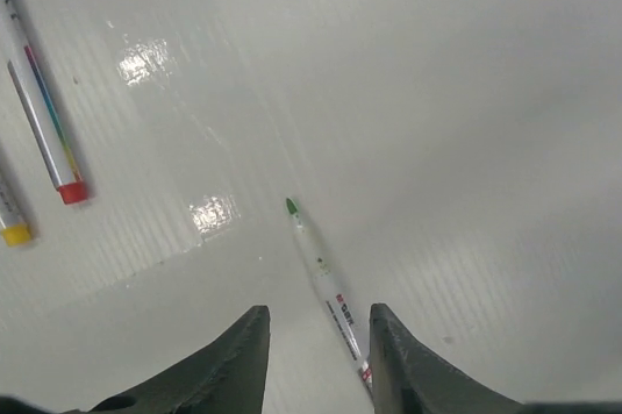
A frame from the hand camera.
> If this photo were flipped top-to-bottom, on which side would the cap near (73, 193) appear, right or left?
Left
> Poking the cap near (73, 193) so it moves away from the image's vertical centre line: right or left side?
Right
